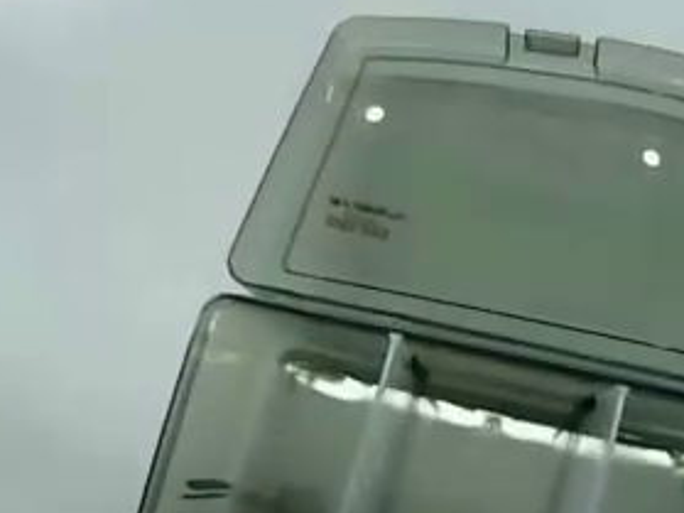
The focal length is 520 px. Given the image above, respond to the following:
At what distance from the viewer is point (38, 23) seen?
355 millimetres

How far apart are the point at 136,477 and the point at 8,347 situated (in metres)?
0.11

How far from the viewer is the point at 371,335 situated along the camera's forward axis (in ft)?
0.43

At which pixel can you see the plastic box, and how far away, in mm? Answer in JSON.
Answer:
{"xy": [194, 450], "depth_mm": 136}

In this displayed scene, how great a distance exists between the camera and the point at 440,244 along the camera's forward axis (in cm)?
14.7

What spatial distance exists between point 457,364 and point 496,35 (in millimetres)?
117

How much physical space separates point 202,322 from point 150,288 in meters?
0.08

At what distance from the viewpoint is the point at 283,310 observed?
136mm

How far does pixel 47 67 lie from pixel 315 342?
0.987ft

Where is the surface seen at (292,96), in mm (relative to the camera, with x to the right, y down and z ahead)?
(-21, -71, 223)

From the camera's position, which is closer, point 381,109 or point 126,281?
point 381,109

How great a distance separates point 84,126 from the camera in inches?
10.44

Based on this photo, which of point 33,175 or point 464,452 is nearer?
point 464,452

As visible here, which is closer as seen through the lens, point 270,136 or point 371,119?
point 371,119

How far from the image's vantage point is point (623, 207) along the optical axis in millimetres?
140

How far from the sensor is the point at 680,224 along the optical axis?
5.19 inches

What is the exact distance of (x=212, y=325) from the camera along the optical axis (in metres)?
0.14

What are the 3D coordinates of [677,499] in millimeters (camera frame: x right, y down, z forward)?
(102, 70, 119)

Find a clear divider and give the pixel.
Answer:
(368, 423)
